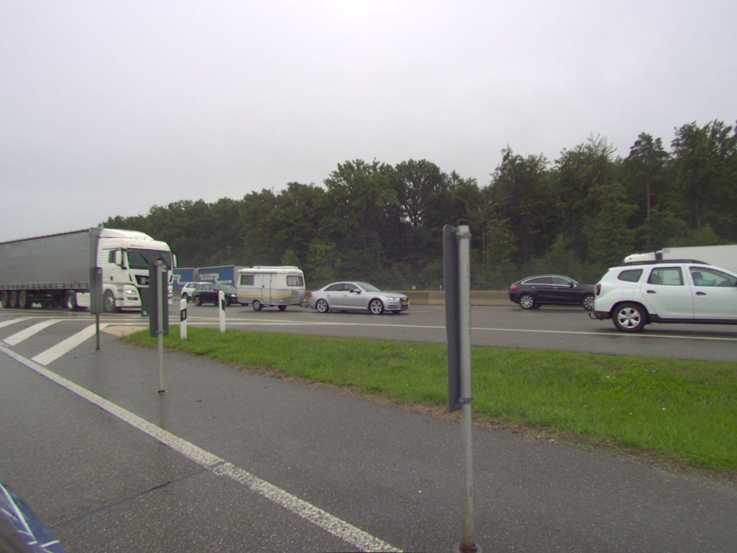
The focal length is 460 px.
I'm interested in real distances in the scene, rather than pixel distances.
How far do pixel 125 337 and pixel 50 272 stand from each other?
55.7ft

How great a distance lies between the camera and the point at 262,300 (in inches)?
870

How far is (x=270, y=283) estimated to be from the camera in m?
22.1

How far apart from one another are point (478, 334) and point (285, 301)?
1365cm

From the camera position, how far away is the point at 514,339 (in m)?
9.03

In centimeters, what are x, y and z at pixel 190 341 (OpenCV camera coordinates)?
(-398, 142, 1042)

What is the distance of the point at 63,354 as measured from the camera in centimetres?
973

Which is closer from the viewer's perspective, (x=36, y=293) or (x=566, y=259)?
(x=36, y=293)

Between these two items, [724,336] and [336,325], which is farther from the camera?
[336,325]

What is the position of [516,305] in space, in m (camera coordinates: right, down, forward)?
(7.51, 1.44, 23.11)

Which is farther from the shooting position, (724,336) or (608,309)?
(608,309)

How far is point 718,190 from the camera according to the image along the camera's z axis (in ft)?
230

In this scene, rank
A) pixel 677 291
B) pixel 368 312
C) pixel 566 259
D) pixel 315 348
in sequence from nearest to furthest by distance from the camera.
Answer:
pixel 315 348
pixel 677 291
pixel 368 312
pixel 566 259

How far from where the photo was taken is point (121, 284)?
22131 mm

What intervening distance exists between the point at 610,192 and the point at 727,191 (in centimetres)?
2085

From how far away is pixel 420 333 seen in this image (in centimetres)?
1070

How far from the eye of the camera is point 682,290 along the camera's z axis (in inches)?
383

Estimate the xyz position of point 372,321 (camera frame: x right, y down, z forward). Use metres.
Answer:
(0.16, 1.44, 15.06)

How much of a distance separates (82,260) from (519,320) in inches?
822

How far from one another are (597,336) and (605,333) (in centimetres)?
17

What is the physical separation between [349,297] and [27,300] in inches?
834

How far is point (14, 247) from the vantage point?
2762cm

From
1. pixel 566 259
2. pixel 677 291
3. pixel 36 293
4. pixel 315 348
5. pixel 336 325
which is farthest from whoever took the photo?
pixel 566 259
